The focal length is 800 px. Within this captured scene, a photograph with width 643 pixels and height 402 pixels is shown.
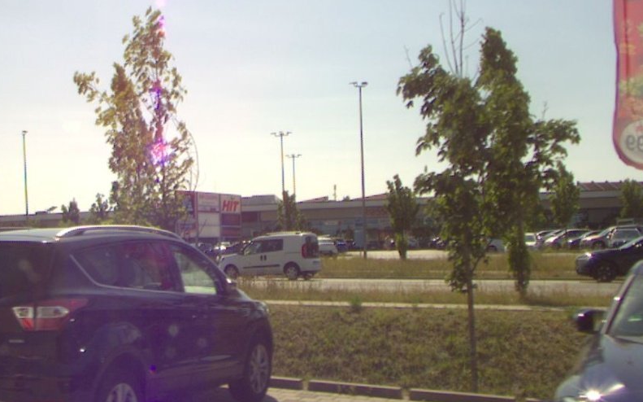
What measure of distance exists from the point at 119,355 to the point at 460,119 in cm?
683

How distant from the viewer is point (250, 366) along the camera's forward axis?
784cm

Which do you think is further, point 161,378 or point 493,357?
point 493,357

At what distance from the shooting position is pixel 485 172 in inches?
472

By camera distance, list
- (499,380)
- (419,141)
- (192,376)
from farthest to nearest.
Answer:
(499,380), (419,141), (192,376)

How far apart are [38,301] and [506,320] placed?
40.3 ft

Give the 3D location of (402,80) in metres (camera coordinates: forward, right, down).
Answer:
(13.19, 1.19, -1.80)

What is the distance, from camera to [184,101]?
14.7 meters

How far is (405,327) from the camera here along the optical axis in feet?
52.9

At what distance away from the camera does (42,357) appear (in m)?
4.87

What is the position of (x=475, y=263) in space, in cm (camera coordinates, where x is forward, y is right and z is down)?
(1288, 225, 92)

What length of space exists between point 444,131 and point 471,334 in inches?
216

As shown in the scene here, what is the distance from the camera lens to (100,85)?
14.3 metres

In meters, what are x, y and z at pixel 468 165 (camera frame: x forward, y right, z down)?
(12.63, 2.09, -0.48)

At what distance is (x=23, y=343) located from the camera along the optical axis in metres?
4.92

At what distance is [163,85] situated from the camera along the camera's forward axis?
14661 millimetres

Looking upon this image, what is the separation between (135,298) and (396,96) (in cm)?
808

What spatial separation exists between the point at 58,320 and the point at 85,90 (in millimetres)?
9851

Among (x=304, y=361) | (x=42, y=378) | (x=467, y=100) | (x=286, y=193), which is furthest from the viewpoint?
(x=286, y=193)

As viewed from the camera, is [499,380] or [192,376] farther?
[499,380]

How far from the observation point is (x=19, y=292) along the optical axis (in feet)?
16.8

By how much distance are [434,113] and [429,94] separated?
30cm

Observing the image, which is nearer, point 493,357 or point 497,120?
point 497,120
